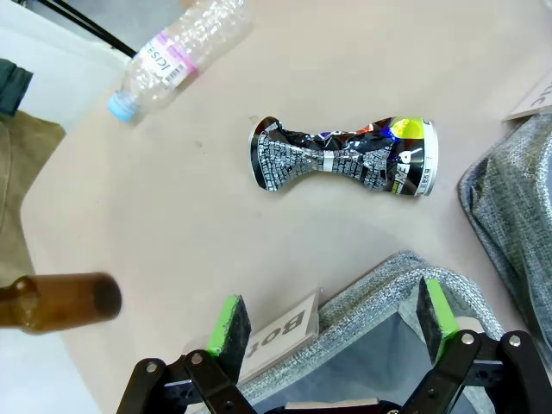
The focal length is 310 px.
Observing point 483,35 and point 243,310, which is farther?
point 483,35

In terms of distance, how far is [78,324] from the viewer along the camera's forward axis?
250 millimetres

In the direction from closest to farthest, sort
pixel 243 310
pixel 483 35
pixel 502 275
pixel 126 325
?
pixel 243 310 < pixel 502 275 < pixel 483 35 < pixel 126 325

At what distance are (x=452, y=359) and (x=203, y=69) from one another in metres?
0.315

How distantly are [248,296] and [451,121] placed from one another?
227 mm

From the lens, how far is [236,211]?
0.882ft

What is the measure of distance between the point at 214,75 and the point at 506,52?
29.5cm

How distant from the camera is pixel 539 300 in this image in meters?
0.143

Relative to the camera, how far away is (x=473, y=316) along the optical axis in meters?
0.141

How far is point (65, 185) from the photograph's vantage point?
343 mm

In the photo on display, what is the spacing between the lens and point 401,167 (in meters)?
0.185

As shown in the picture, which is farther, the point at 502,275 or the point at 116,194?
the point at 116,194

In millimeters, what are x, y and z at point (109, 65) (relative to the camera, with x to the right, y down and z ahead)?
(-772, -676, 1202)

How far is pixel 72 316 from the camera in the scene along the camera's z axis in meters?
0.237

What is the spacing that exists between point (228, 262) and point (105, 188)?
6.88 inches

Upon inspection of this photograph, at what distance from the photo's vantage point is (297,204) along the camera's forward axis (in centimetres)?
25.5

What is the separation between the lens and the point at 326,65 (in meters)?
0.261

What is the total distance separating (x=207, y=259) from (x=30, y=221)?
320 millimetres

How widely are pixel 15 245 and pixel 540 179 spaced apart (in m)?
0.749

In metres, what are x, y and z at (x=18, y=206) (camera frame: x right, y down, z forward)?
(-0.520, -0.010, 0.480)

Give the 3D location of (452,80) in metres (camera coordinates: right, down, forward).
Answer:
(0.154, -0.115, 0.228)

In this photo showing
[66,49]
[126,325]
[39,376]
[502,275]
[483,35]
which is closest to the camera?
[502,275]
